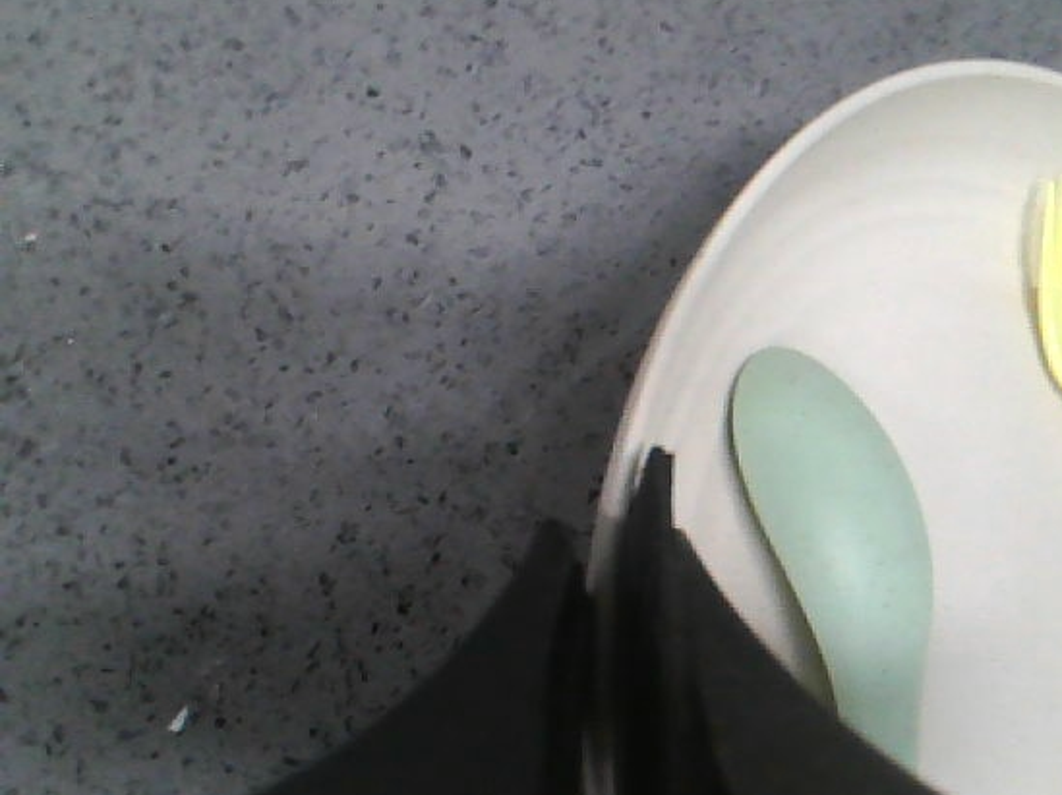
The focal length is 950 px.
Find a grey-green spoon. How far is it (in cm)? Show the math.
Position in the image: (826, 484)
Edges: (769, 348), (920, 704)
Span in pixels = √((920 − 769)² + (704 − 348)²) = 387 px
Real span ≈ 8.2 cm
Distance from the camera = focal length × real span / span in pixels = 950 × 8.2 / 387 = 20.1 cm
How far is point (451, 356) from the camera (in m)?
0.207
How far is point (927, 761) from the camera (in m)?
0.199
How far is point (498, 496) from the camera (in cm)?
20.1
